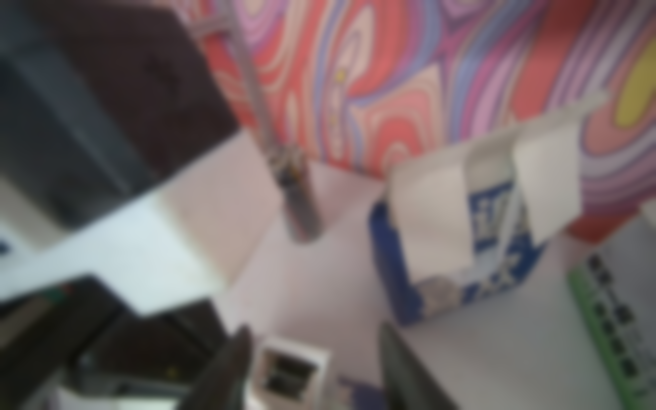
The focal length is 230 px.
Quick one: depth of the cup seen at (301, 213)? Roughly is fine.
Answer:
The cup seen at (301, 213) has a depth from the camera of 0.45m.
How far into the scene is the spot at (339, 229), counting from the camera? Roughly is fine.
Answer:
By my estimate, the spot at (339, 229) is 0.51m from the camera.
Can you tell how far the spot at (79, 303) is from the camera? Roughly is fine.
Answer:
In this image, the depth of the spot at (79, 303) is roughly 0.08m.
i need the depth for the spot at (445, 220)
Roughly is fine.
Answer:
The distance from the camera to the spot at (445, 220) is 0.23m.
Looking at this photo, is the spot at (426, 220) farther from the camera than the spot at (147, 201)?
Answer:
yes
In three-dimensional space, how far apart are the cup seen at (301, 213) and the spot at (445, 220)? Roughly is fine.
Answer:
The distance from the cup seen at (301, 213) to the spot at (445, 220) is 0.27m.
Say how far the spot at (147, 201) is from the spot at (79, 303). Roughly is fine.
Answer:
Taking depth into account, the spot at (147, 201) and the spot at (79, 303) are 0.07m apart.
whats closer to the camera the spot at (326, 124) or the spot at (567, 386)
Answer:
Of the spot at (326, 124) and the spot at (567, 386), the camera is closer to the spot at (567, 386).
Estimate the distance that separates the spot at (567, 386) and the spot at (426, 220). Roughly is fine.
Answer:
The spot at (567, 386) and the spot at (426, 220) sit about 0.27m from each other.
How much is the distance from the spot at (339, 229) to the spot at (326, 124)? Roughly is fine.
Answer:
Measured in 3D, the distance from the spot at (339, 229) to the spot at (326, 124) is 0.28m.
